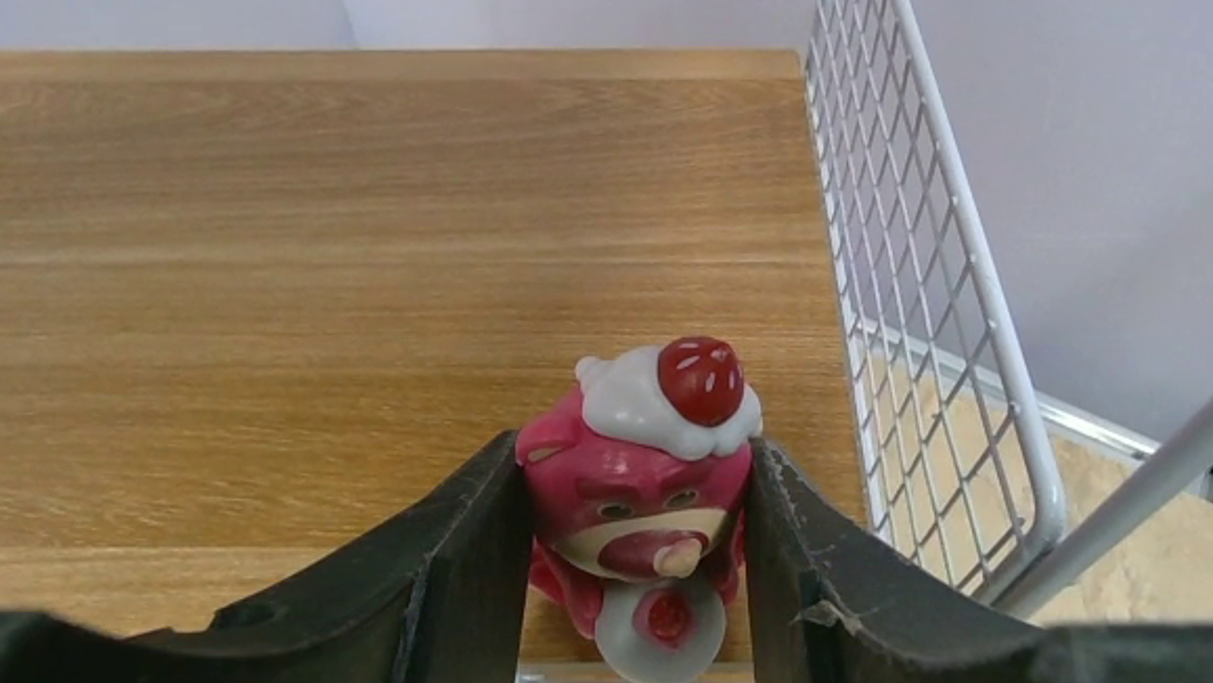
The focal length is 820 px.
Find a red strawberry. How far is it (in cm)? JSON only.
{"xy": [700, 378], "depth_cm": 11.4}
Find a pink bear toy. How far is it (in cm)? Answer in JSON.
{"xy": [635, 466], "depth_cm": 11.7}
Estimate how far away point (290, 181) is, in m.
0.227
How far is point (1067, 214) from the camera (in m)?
0.423
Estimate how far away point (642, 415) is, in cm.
11.6
